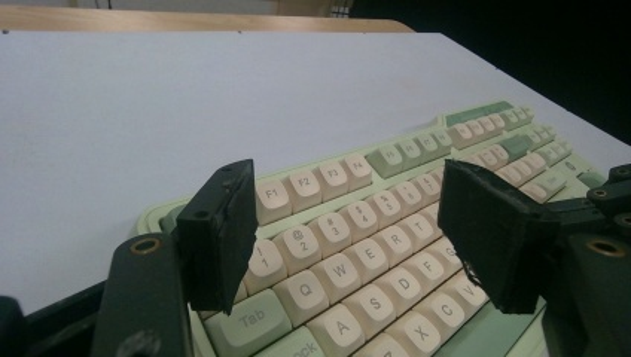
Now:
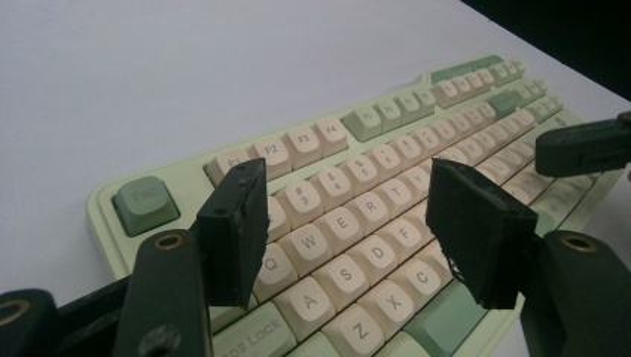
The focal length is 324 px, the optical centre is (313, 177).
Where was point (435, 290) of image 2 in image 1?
[460, 323]
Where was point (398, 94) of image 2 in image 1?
[417, 135]
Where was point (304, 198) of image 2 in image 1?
[335, 229]
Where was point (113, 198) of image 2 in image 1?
[161, 220]
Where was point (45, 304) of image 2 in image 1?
on the gripper
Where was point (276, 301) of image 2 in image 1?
[310, 325]
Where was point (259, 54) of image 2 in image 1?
[284, 92]
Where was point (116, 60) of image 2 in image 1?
[156, 93]
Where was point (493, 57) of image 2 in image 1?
[502, 103]
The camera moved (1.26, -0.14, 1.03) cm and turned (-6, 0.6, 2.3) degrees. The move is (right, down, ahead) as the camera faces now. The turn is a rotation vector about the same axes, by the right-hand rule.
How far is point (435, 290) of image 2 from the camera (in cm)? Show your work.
Same point in image 1: (460, 323)
Lens distortion: small
Without the rotation = (460, 323) rotated by (6, -0.6, -2.3) degrees = (455, 278)
Parallax in x = 455 − 435 = 20 px
Pixels from centre = 455 − 313 = 142 px
Depth = (focal length × move right − pixels from centre × move ahead) ÷ parallax = (324 × 1.26 − 142 × 1.03) ÷ 20 = (408.24 − 146.26) ÷ 20 = 261.98 ÷ 20 = 13.1 cm
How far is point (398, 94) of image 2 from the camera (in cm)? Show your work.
Same point in image 1: (417, 135)
Lens distortion: small
Without the rotation = (417, 135) rotated by (6, -0.6, -2.3) degrees = (413, 96)
Parallax in x = 413 − 398 = 15 px
Pixels from centre = 413 − 313 = 100 px
Depth = (focal length × move right − pixels from centre × move ahead) ÷ parallax = (324 × 1.26 − 100 × 1.03) ÷ 15 = (408.24 − 103) ÷ 15 = 305.24 ÷ 15 = 20.3 cm
